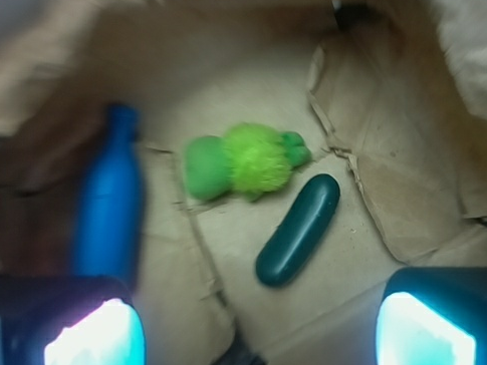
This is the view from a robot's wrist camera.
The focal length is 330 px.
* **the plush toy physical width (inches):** 1.7
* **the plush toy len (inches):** 2.9
